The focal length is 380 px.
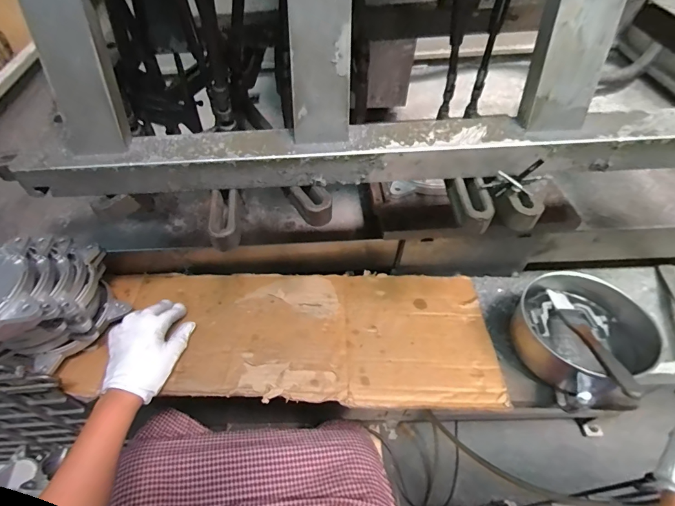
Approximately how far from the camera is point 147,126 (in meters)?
0.472

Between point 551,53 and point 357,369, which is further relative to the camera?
point 357,369

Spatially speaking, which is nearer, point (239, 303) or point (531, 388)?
point (531, 388)

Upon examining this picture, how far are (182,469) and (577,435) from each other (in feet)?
3.956

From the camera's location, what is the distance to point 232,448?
0.609m

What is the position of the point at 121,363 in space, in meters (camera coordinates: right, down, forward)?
(-0.282, 0.144, 0.463)

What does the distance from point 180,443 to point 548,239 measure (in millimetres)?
678

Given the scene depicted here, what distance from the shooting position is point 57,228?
0.596 metres

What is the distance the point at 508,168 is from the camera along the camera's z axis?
0.418m

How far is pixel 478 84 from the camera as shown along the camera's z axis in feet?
1.596

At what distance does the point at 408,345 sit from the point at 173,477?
16.27 inches

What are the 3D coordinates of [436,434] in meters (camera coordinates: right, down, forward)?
(0.294, 0.552, 1.190)

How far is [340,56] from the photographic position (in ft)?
1.156

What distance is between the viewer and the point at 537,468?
1224 millimetres

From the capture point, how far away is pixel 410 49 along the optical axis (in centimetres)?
83.1

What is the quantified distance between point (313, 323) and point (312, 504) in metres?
0.264

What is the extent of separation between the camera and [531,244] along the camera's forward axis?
2.081ft

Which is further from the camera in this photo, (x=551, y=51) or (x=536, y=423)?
(x=536, y=423)

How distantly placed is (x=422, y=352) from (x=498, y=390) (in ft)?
0.327

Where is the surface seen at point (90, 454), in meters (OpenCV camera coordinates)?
(-0.277, 0.227, 0.395)

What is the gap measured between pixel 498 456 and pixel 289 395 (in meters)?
0.996

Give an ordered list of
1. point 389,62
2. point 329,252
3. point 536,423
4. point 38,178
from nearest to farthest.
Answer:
point 38,178
point 329,252
point 389,62
point 536,423

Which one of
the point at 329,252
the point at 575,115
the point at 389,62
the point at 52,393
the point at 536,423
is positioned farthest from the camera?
the point at 536,423
